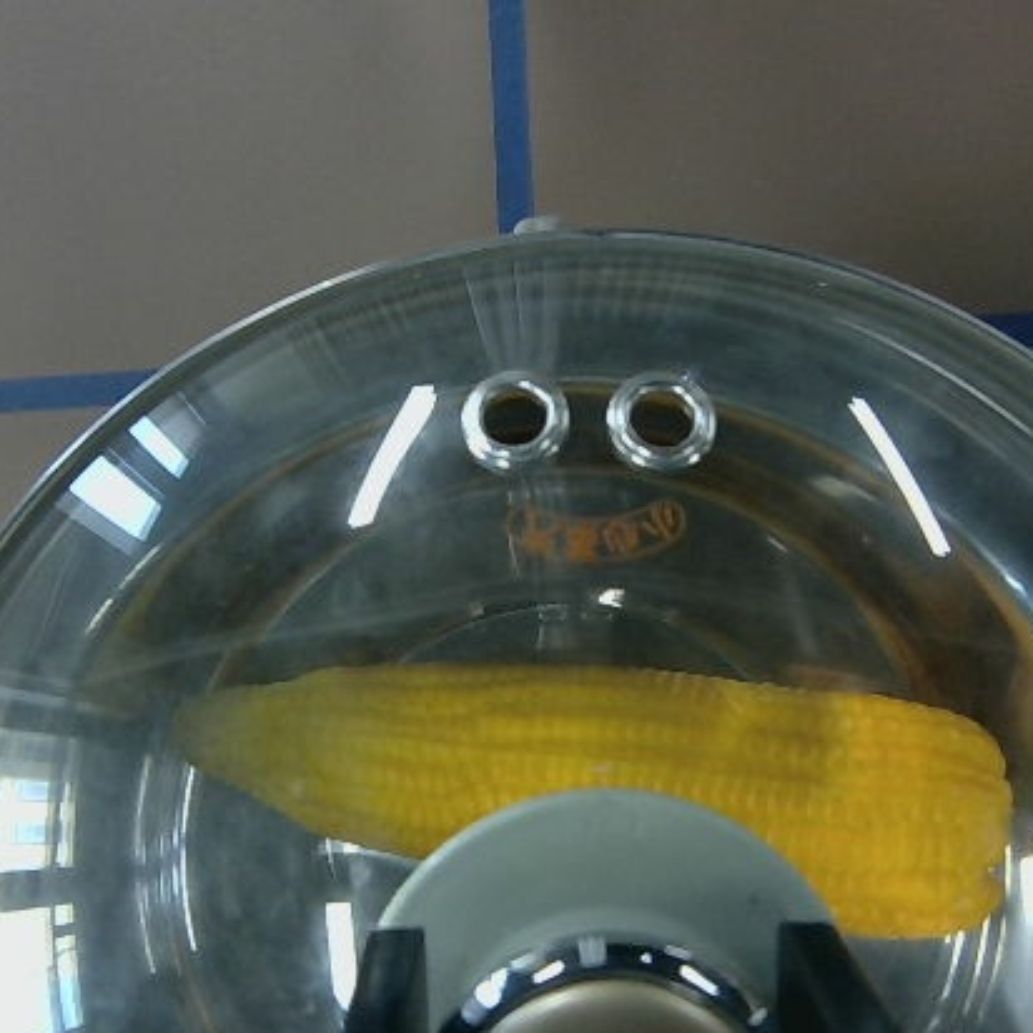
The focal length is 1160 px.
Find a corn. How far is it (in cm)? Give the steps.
Position in the image: (658, 750)
Opposite edges: (202, 699), (1008, 839)
Apparent size = sqrt((1008 - 202)^2 + (839 - 699)^2) = 818 px
Actual size ≈ 16.9 cm
Distance = focal length * actual size / apparent size = 1160 * 16.9 / 818 = 24.0 cm
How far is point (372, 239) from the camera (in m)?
0.336
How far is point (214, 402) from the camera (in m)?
0.205
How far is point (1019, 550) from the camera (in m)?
0.206
